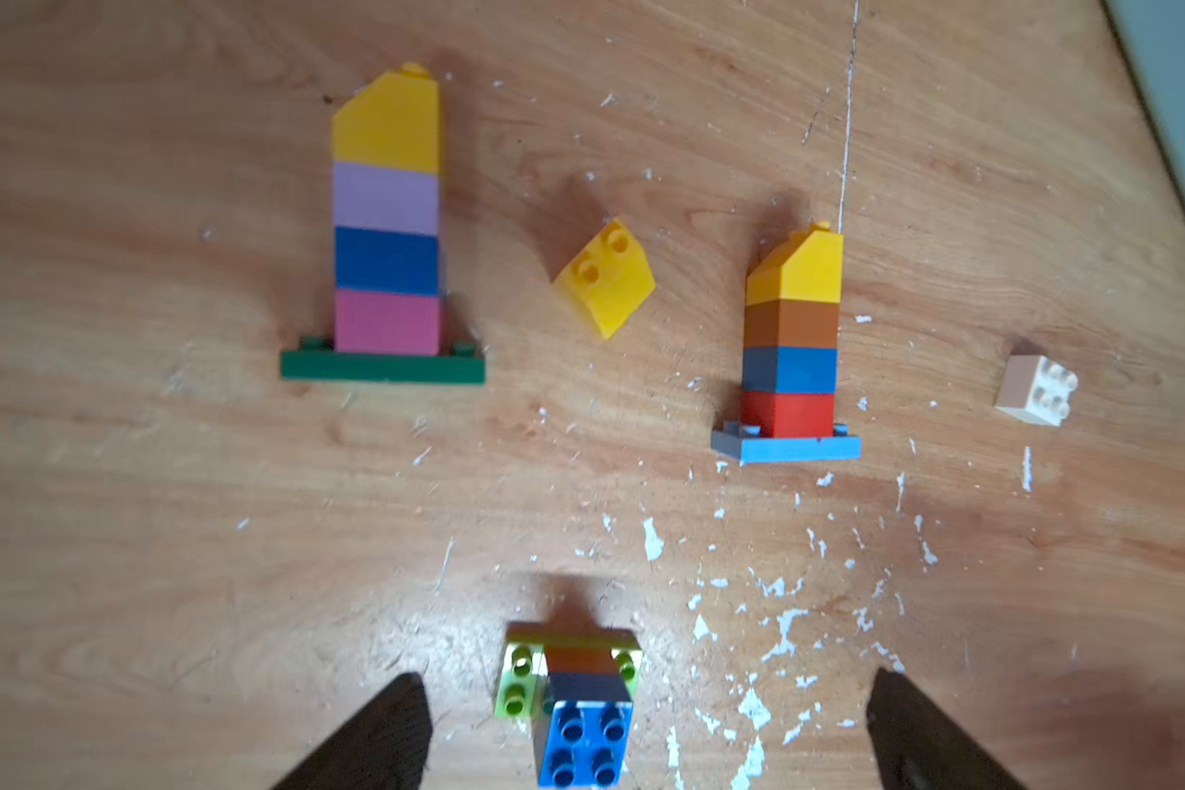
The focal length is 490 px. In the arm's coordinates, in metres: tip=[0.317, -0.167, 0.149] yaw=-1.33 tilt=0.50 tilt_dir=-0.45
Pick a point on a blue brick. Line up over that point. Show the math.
Blue brick: pixel (383, 262)
Going straight down, the gripper lands at: (546, 513)
Gap right in the image ≈ -0.057 m
Gap up in the image ≈ 0.095 m
Image right, in the arm's axes = (cos(yaw), sin(yaw)) = (cos(-1.33), sin(-1.33)) = (0.238, -0.971)
Image up, in the arm's axes = (-sin(yaw), cos(yaw)) = (0.971, 0.238)
Move = gap right × image right + gap up × image up = -0.057 × (0.238, -0.971) + 0.095 × (0.971, 0.238) = (0.079, 0.078) m
Target = tip + move = (0.317, -0.167) + (0.079, 0.078) = (0.396, -0.089) m
Distance to move = √(0.079² + 0.078²) = 0.111 m
Lined up before moving (within 0.02 m)? 0.111 ≥ 0.02, so no
